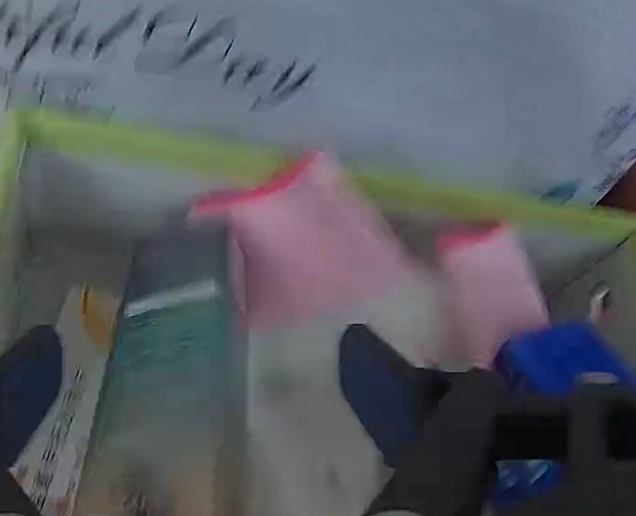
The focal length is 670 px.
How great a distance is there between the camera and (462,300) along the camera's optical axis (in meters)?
0.230

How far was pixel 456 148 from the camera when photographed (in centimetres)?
24.4

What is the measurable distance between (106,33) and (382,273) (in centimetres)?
12.2

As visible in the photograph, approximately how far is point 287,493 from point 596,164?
0.178 meters

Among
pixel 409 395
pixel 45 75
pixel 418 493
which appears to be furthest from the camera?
pixel 45 75

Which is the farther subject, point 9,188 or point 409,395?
point 9,188

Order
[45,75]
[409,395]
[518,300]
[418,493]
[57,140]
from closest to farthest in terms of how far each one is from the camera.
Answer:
1. [418,493]
2. [409,395]
3. [45,75]
4. [57,140]
5. [518,300]

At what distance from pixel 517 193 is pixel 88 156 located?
17.2 centimetres

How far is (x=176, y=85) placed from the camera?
205 mm

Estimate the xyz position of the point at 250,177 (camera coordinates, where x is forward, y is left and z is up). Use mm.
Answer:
(239, 25, 29)

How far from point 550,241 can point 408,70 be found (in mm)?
125

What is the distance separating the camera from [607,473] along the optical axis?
72 millimetres

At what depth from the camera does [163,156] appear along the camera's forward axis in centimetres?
22.7

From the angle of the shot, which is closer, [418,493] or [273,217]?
[418,493]

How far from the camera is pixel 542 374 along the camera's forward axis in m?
0.221

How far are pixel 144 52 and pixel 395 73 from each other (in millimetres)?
80

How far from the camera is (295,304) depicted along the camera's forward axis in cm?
24.3

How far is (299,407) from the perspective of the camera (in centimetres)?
23.7

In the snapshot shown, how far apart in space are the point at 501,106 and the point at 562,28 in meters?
0.039

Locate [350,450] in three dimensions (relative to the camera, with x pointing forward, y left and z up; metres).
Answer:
(0.237, -0.013, -0.070)

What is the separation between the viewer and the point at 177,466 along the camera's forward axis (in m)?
0.132

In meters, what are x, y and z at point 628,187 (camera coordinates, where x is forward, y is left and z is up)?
(0.282, -0.144, 0.028)

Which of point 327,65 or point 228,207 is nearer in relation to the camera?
point 327,65
